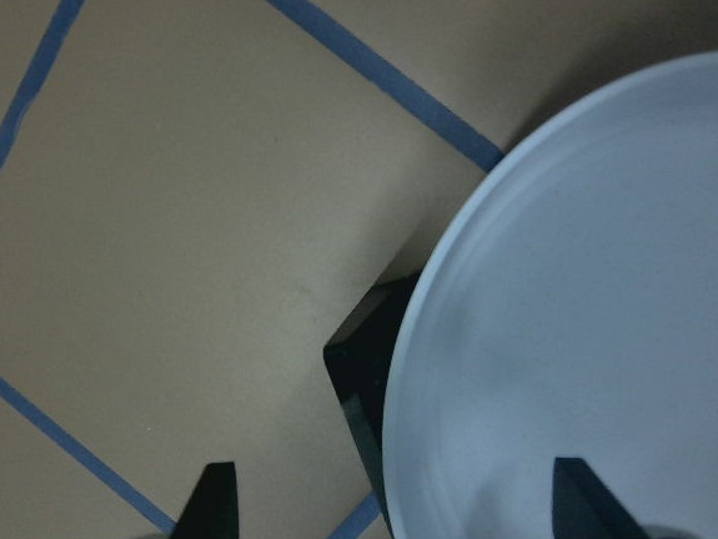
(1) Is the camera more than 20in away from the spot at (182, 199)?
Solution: No
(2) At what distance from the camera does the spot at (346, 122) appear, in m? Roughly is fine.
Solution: Estimated at 0.23m.
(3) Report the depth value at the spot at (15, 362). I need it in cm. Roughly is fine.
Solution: It's 28cm away.
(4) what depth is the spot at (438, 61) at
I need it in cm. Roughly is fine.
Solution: It's about 21cm away.
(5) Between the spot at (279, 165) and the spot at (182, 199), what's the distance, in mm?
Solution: About 46mm apart.
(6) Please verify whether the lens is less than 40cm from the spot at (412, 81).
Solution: Yes
